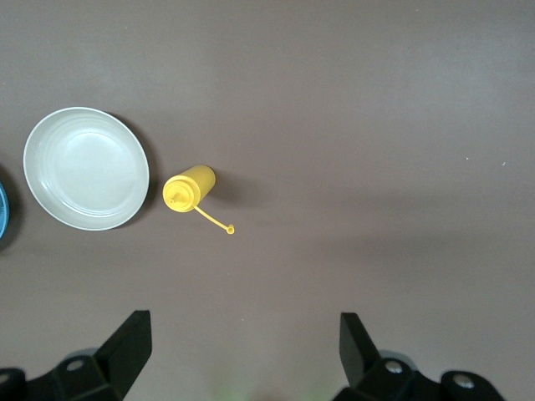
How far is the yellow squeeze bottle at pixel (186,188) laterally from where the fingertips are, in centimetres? Left 8.8 centimetres.
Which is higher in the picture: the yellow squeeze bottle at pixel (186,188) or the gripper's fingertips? The yellow squeeze bottle at pixel (186,188).
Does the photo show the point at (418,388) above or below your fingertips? Below.
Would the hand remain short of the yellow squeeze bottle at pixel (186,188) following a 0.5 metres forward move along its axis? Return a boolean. False
